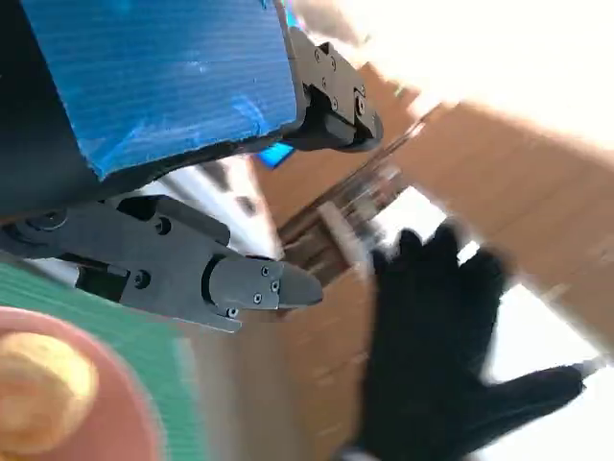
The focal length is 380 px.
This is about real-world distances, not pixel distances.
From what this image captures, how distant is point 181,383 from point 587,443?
2.074 meters

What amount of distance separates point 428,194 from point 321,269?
1.095m

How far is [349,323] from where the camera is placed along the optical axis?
271.5 centimetres

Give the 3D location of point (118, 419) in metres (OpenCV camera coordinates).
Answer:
(-0.149, 0.147, 0.295)

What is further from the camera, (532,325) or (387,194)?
(387,194)

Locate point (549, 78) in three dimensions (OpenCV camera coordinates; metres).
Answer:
(2.049, -1.302, 3.135)

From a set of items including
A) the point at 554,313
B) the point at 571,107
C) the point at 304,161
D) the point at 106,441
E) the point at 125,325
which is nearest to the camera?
the point at 106,441

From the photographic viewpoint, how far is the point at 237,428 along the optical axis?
71.78 inches

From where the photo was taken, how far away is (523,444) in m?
1.831

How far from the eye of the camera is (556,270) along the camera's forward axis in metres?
2.197

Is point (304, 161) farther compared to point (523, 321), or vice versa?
point (304, 161)

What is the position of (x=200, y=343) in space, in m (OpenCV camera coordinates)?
(-0.571, 0.600, 2.043)

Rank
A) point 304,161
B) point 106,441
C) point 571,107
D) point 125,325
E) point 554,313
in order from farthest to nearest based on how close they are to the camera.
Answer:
point 304,161, point 571,107, point 554,313, point 125,325, point 106,441

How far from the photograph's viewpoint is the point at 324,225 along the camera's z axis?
359.4 centimetres

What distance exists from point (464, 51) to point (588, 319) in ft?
9.378

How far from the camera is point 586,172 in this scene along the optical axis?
250.7 centimetres

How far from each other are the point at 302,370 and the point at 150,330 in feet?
7.513

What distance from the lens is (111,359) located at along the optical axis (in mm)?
304

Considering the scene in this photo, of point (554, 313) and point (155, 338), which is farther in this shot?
point (554, 313)

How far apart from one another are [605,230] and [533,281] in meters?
0.511

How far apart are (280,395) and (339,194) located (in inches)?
77.82

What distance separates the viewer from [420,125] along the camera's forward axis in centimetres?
369.7

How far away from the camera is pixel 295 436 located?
2258 mm
